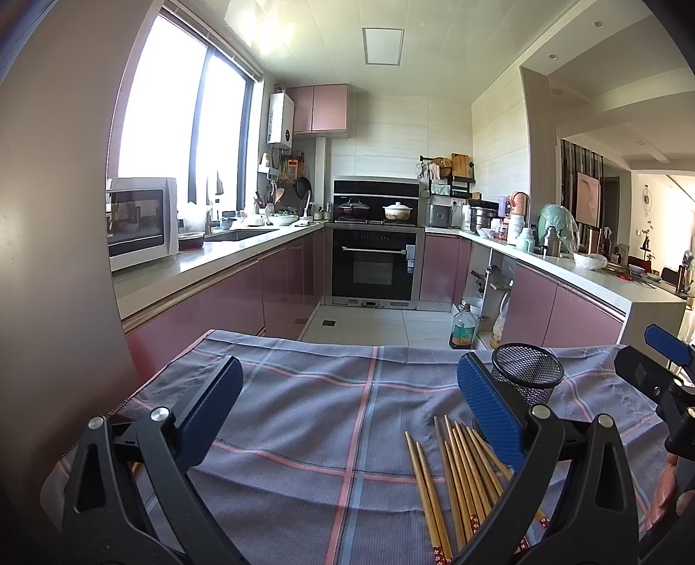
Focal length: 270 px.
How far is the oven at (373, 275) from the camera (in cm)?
257.0
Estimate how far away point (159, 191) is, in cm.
59.9
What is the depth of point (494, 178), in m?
2.104
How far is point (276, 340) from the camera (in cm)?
41.8
